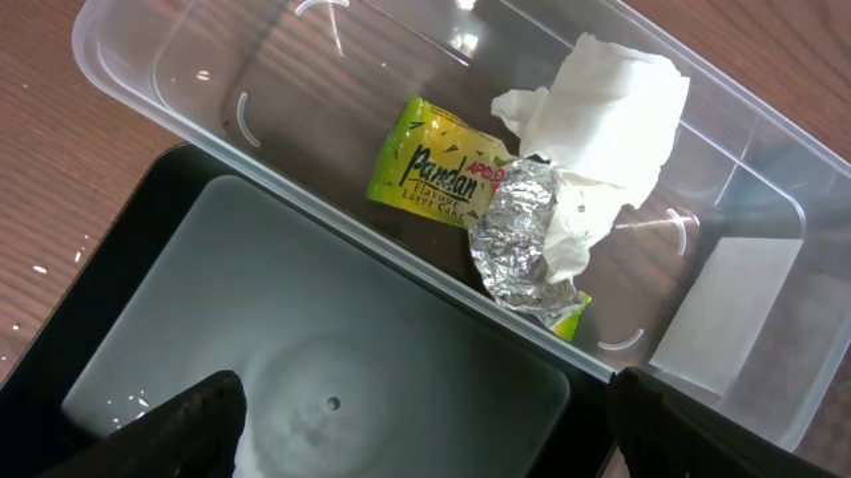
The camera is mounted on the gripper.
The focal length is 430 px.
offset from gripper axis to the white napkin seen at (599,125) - Right: 8.0 cm, up: 3.2 cm.
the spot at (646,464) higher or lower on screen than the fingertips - Lower.
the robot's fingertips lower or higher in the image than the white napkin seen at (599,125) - Lower.
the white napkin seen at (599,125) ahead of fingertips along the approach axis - 13.3 cm.
